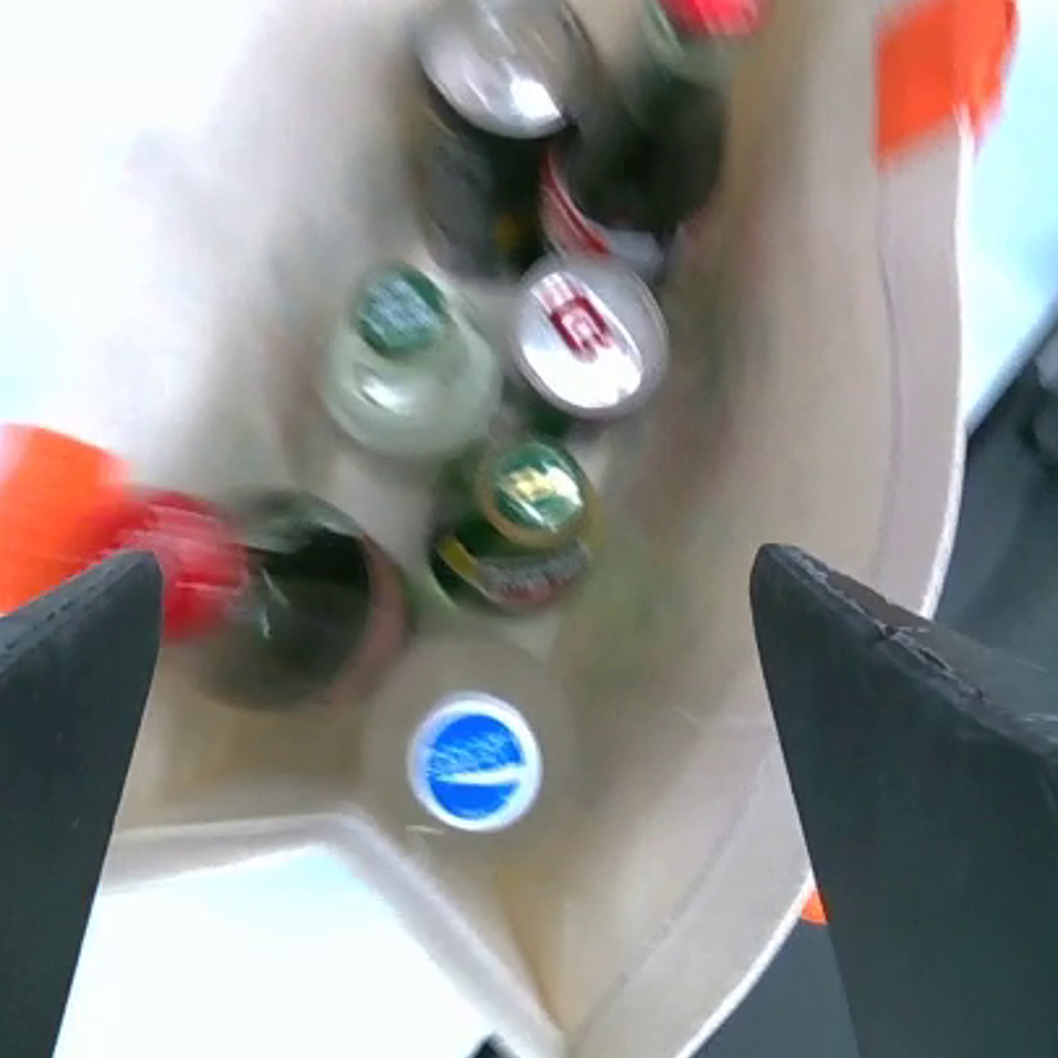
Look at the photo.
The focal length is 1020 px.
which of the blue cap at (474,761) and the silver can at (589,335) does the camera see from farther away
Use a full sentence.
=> From the camera's viewpoint, the farther of the blue cap at (474,761) and the silver can at (589,335) is the silver can.
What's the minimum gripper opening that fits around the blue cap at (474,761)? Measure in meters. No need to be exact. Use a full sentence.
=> Edge to edge, the blue cap at (474,761) spans 0.03 m.
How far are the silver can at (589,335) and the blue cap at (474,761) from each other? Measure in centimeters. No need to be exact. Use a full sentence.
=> The estimated distance from the blue cap at (474,761) to the silver can at (589,335) is 15 cm.
